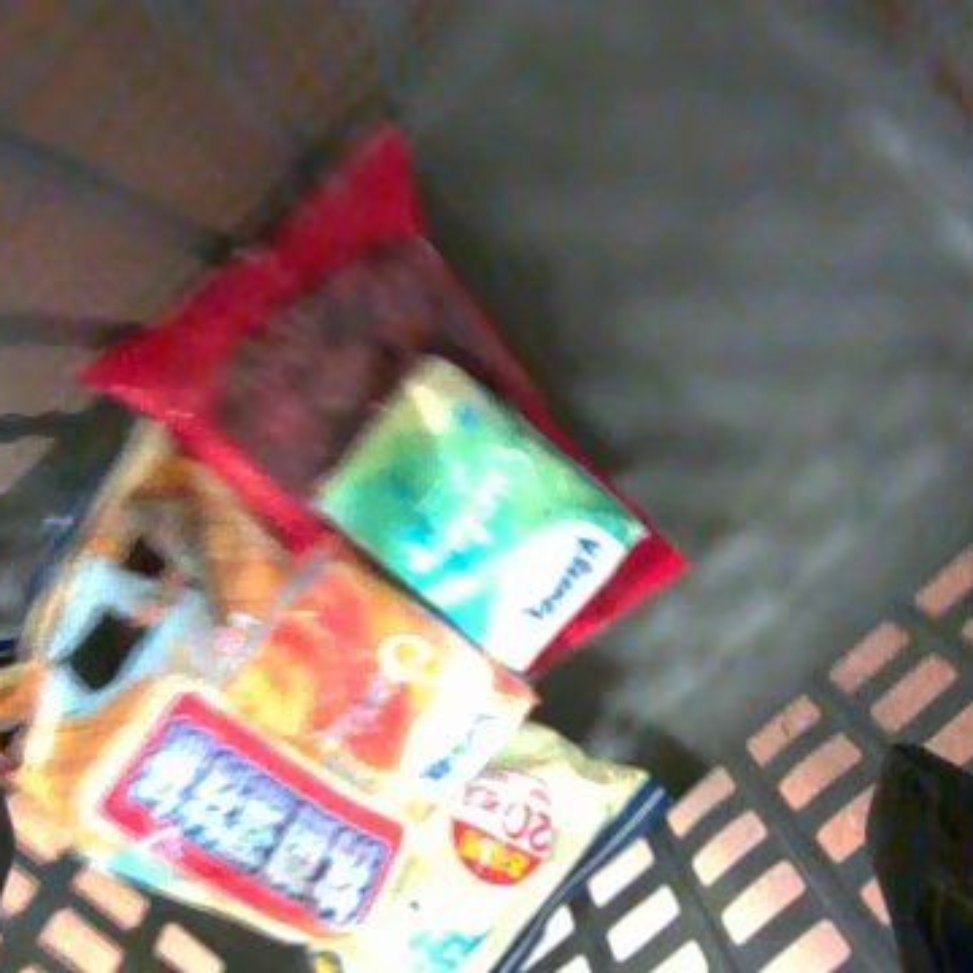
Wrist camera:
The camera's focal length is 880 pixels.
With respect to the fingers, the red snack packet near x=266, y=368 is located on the left.
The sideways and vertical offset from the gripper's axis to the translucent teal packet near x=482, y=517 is 1.0 centimeters to the right and 3.5 centimeters down.
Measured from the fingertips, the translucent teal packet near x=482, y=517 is 13.7 centimeters away.
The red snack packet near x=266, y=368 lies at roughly 24.2 centimeters from the camera.
